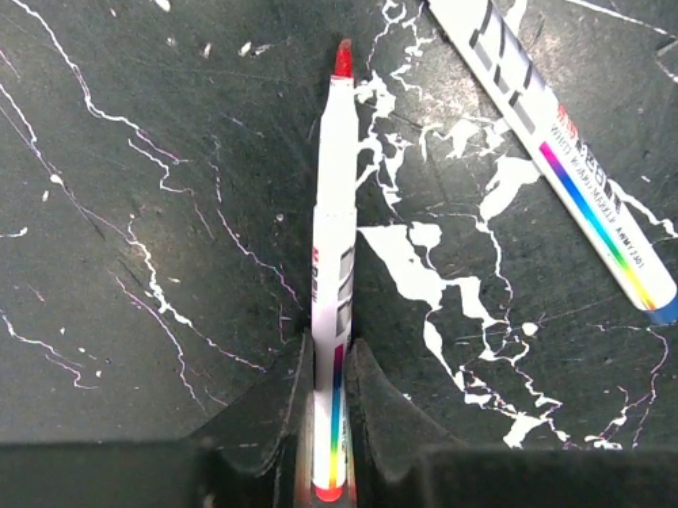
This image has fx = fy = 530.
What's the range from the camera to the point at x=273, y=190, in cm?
12.6 centimeters
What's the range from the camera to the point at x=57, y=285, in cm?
13.7 centimeters
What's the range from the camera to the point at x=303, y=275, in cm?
13.7 centimeters
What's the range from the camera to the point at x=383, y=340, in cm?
14.8 centimeters
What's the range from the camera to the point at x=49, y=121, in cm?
11.7 centimeters
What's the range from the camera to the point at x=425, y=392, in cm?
15.7 centimeters
